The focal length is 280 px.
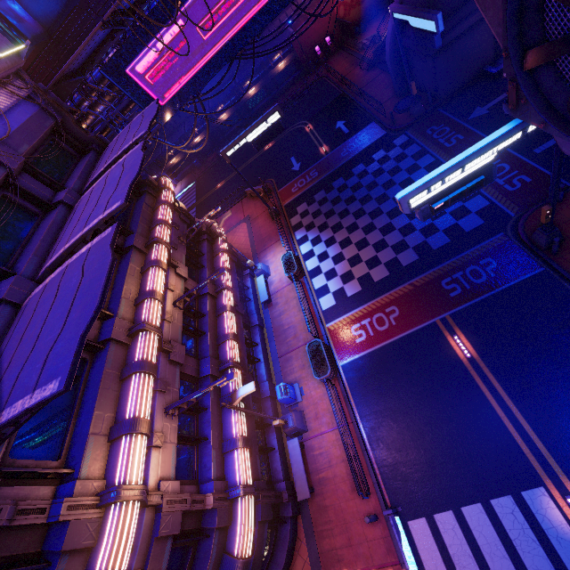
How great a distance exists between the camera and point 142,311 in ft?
36.0

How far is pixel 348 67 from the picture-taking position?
32469 millimetres

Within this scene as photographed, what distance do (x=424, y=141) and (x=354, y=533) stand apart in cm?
2355

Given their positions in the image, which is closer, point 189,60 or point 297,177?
point 189,60

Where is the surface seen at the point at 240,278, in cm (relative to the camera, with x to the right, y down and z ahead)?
(-352, -53, 2273)

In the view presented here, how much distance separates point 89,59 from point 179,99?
4.92 meters

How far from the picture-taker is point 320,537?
1227 cm

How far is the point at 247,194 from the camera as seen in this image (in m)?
30.1

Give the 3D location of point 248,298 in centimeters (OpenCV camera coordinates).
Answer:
(-276, 103, 2131)

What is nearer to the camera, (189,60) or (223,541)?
(223,541)

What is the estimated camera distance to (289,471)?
14320 mm

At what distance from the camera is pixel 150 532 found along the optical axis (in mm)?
7922

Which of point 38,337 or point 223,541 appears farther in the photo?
point 223,541

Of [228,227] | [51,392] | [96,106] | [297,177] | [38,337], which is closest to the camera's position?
[51,392]

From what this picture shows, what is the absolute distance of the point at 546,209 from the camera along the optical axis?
11.3 m

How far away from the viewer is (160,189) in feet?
55.4

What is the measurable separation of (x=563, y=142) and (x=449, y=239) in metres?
8.99

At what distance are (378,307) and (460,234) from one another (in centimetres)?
591

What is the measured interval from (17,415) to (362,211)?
20.2 meters

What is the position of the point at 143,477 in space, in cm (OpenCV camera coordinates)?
(-390, 533, 788)

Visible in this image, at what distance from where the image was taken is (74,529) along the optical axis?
252 inches

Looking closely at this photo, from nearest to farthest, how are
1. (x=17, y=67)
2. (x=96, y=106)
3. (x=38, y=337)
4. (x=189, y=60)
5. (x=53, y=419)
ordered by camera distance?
1. (x=38, y=337)
2. (x=53, y=419)
3. (x=17, y=67)
4. (x=189, y=60)
5. (x=96, y=106)

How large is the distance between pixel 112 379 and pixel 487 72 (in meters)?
28.8
